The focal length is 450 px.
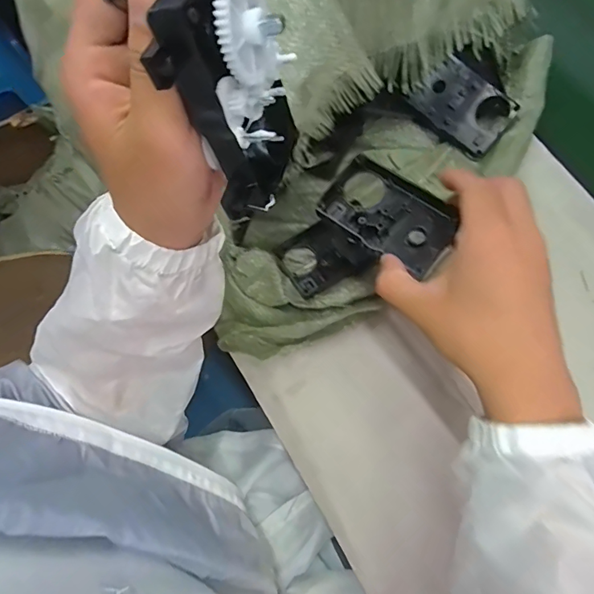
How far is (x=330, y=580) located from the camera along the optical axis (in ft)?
1.380

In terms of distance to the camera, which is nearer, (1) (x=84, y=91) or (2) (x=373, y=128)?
(1) (x=84, y=91)

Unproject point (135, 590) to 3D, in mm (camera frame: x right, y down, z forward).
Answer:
(-85, 154, 235)

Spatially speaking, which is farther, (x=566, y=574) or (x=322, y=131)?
(x=322, y=131)

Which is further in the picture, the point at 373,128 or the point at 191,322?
the point at 373,128

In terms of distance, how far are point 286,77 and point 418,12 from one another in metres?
0.160

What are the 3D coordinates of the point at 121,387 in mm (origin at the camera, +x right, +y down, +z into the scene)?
(-125, 65, 318)

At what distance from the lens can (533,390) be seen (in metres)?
0.252

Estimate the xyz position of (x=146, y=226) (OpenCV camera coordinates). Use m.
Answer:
(-0.076, -0.036, 0.225)

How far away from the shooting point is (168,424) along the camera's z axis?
0.346 metres

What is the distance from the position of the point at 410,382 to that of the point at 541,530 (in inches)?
7.87

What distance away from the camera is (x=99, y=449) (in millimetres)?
297

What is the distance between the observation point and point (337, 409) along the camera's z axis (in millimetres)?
429

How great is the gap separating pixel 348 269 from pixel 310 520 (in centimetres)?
24.5

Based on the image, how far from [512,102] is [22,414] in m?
0.498

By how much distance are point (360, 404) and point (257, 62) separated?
1.054 feet

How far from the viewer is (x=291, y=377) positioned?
0.431 meters

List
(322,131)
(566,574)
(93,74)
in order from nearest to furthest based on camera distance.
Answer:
1. (93,74)
2. (566,574)
3. (322,131)

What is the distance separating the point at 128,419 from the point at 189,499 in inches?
2.97

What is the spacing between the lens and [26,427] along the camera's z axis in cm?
26.7

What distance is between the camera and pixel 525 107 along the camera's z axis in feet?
1.516

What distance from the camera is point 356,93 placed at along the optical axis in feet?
1.257

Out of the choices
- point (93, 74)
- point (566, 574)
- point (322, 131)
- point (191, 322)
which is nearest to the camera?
point (93, 74)
